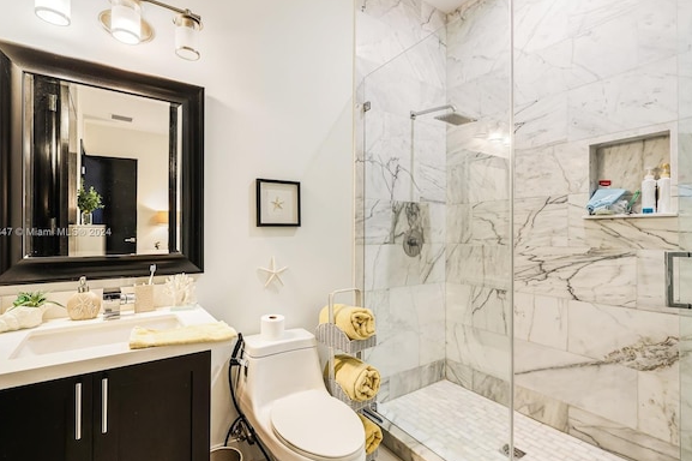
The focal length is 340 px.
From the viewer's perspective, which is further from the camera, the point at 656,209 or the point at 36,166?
the point at 656,209

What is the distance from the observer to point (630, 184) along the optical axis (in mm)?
1948

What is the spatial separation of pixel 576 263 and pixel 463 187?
32.3 inches

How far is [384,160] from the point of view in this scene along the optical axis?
235 centimetres

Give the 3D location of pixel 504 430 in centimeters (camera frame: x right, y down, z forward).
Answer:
(81, 102, 174)

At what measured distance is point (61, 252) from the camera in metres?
1.39

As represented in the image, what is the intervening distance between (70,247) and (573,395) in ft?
9.07

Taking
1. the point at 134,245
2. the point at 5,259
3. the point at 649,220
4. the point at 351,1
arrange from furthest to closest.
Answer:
the point at 351,1, the point at 649,220, the point at 134,245, the point at 5,259

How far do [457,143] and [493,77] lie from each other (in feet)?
1.36

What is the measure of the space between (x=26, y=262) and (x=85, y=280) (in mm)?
204

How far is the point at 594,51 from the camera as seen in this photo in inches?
80.8

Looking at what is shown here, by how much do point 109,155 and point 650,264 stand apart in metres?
2.72

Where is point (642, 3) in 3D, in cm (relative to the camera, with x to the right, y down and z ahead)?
(160, -122, 187)

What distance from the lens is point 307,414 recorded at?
1519mm

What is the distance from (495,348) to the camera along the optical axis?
188cm

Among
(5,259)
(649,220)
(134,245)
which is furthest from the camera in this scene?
(649,220)

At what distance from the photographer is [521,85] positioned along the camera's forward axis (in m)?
2.40

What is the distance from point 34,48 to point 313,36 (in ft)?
4.47

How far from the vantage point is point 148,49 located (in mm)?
1567

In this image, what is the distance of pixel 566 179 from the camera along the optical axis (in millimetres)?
2145

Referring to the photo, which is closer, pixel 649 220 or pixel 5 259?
pixel 5 259

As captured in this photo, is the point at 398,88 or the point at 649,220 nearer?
the point at 649,220

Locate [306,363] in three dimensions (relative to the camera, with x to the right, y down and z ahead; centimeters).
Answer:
(-21, 69, 176)
